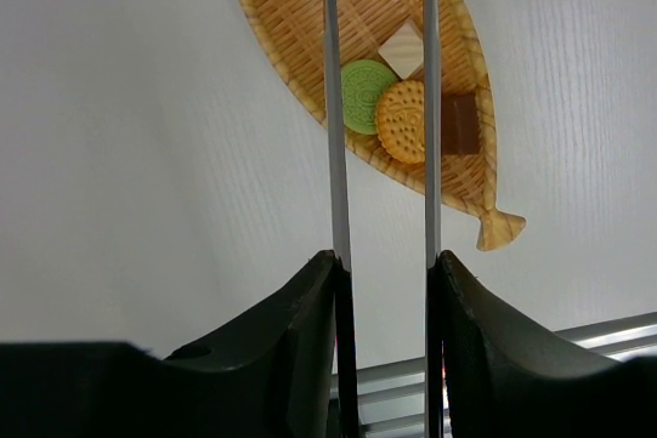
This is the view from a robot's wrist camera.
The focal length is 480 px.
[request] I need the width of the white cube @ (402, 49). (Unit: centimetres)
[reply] Somewhere near 2.3 centimetres.
